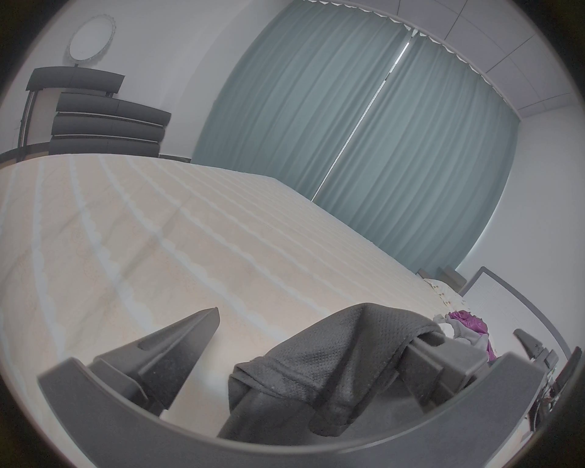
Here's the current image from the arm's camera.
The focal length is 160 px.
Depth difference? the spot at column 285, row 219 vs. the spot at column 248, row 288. 292 millimetres
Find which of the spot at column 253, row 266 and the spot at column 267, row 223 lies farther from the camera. The spot at column 267, row 223
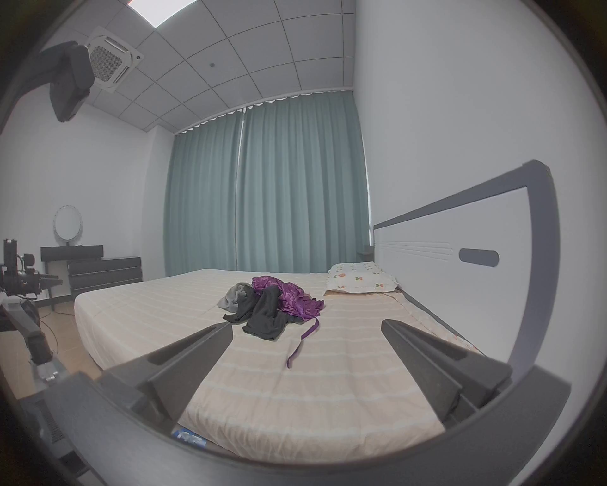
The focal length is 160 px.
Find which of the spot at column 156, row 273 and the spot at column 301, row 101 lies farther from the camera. The spot at column 156, row 273
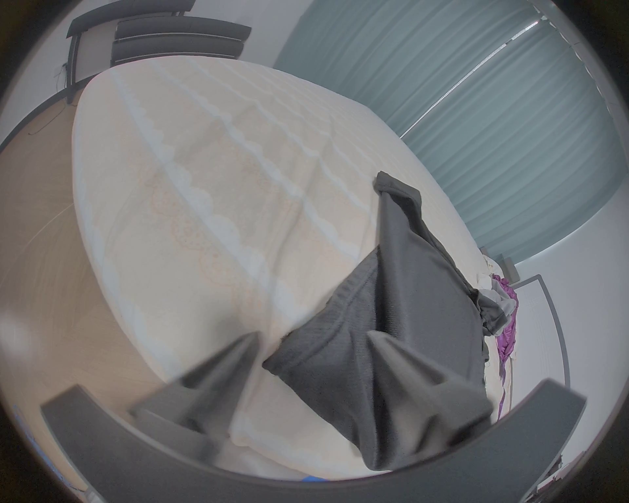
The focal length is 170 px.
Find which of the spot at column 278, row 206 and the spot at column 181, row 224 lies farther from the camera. The spot at column 278, row 206
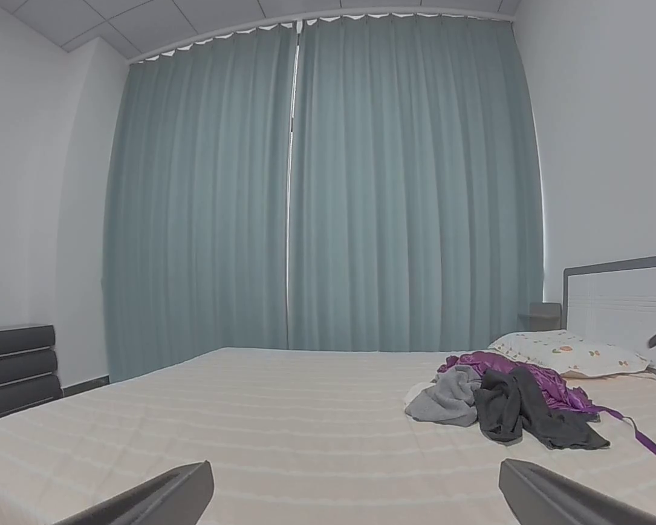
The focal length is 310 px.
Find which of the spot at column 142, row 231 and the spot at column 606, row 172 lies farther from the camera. The spot at column 142, row 231
